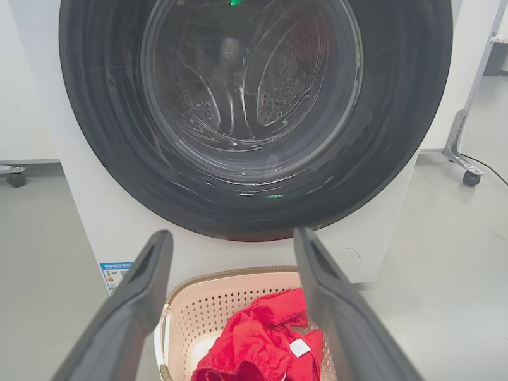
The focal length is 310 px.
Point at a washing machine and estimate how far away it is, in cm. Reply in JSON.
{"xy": [241, 79], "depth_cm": 46.1}
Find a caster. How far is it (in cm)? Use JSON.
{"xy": [16, 181], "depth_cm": 108.6}
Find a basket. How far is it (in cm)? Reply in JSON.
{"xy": [213, 296], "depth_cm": 53.4}
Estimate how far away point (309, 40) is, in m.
0.422
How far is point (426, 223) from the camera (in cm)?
85.6
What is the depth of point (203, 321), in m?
0.542
